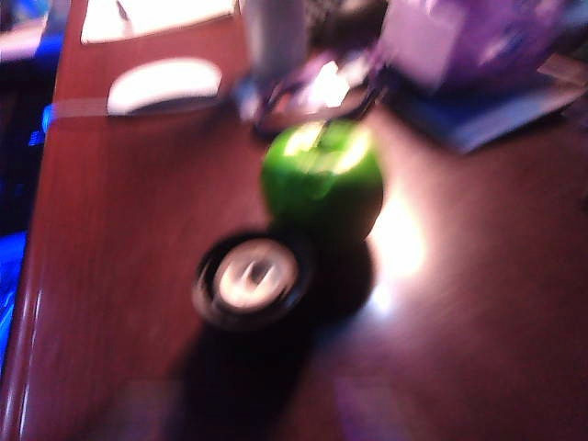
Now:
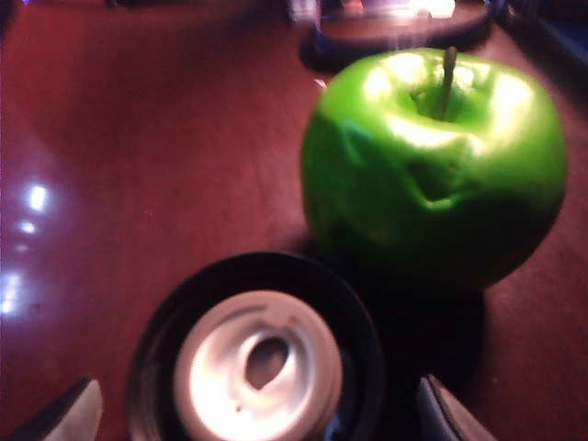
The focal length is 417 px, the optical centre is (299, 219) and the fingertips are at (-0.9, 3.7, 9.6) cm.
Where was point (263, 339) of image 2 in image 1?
[256, 263]
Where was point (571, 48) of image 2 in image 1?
[409, 116]
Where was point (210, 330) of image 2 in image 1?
[230, 261]
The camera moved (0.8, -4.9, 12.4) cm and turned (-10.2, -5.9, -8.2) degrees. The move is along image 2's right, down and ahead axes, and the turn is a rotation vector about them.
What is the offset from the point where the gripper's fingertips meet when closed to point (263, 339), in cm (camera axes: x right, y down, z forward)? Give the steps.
In image 1: (256, 263)
Lens distortion: small
Corrected for the turn = (256, 263) rotated by (10.2, 5.9, 8.2) degrees = (299, 185)
Parallax in y = 185 - 339 = -154 px
Pixels from centre = 185 - 219 = -34 px
Depth = (focal length * move down - pixels from centre * move ahead) / parallax = (417 * (-4.9) - (-34) * 12.4) / (-154) = (-2043.3 - (-421.6)) / (-154) = -1621.7 / (-154) = 10.5 cm
Right of the camera = (x - centre x) * depth / focal length = (263 - 299) * 10.5 / 417 = -0.9 cm
Down from the camera = (y - centre y) * depth / focal length = (339 - 219) * 10.5 / 417 = 3.0 cm
From the fingertips = (right, down, depth) - fingertips = (-0.9, 3.0, 10.5) - (-0.9, 3.7, 9.6) = (0.0, -0.7, 0.9) cm
Between the fingers? maybe
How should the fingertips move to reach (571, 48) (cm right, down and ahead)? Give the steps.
In image 1: (409, 116)
Lens distortion: small
Corrected for the turn = (409, 116) rotated by (10.2, 5.9, 8.2) degrees = (485, 50)
Parallax in x = 485 - 571 = -86 px
Pixels from centre = 485 - 299 = 186 px
Depth = (focal length * move right - pixels from centre * move ahead) / parallax = (417 * 0.8 - 186 * 12.4) / (-86) = (333.6 - 2306.4) / (-86) = -1972.8 / (-86) = 22.9 cm
Right of the camera = (x - centre x) * depth / focal length = (571 - 299) * 22.9 / 417 = 14.9 cm
Down from the camera = (y - centre y) * depth / focal length = (48 - 219) * 22.9 / 417 = -9.4 cm
From the fingertips = (right, down, depth) - fingertips = (14.9, -9.4, 22.9) - (-0.9, 3.7, 9.6) = (15.8, -13.1, 13.3) cm
Between the fingers? no
